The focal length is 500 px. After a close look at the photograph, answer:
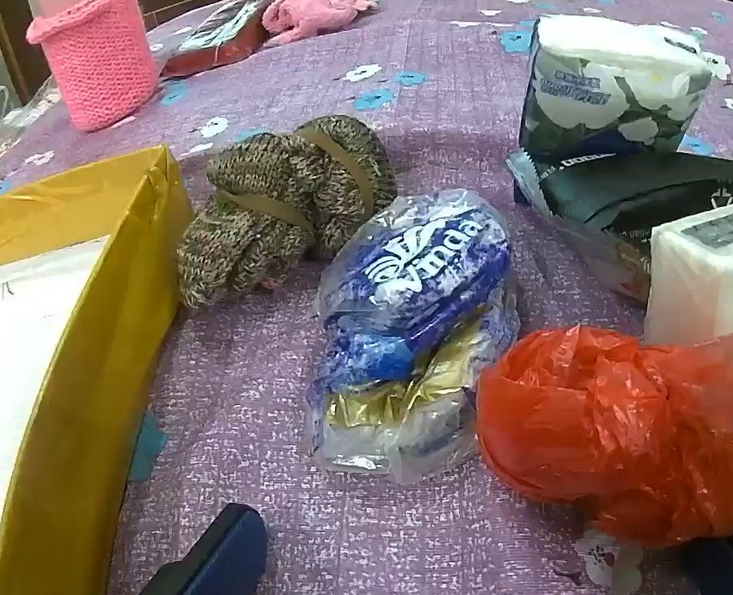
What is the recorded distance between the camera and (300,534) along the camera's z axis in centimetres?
11.4

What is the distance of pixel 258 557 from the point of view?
0.356ft

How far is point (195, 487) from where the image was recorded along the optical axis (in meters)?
0.128

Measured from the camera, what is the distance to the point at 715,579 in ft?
0.234

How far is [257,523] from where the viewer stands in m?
0.110

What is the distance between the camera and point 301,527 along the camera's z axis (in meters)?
0.115

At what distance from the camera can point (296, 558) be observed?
11.0 cm

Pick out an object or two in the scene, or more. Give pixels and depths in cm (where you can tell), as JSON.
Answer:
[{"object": "blue-print bag", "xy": [412, 313]}, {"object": "yellow box", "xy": [86, 313], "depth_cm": 12.6}, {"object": "red plastic bag", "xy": [633, 427]}]
